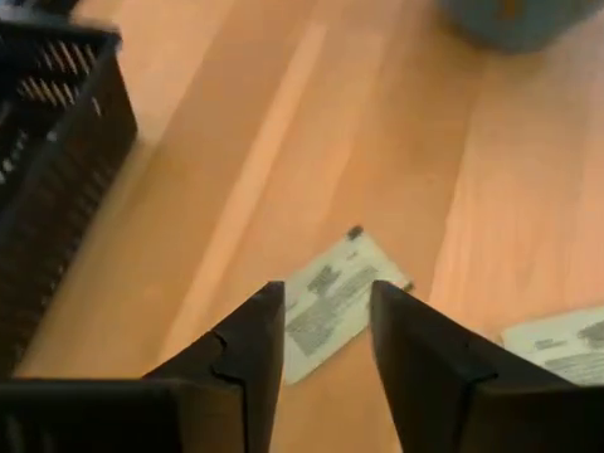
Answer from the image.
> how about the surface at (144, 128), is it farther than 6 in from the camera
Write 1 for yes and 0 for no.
1
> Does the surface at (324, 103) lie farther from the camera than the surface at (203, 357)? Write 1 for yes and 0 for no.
1
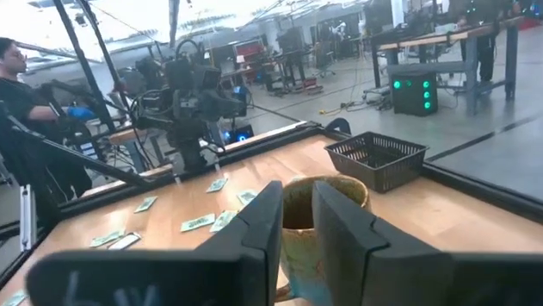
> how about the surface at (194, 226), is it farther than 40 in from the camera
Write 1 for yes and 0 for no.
0
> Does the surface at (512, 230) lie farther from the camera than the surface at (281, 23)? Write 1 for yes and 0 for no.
0
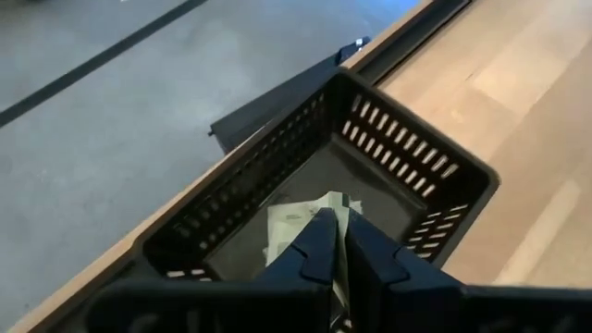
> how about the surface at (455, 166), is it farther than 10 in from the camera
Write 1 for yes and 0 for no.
0
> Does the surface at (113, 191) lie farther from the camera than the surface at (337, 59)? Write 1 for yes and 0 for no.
1
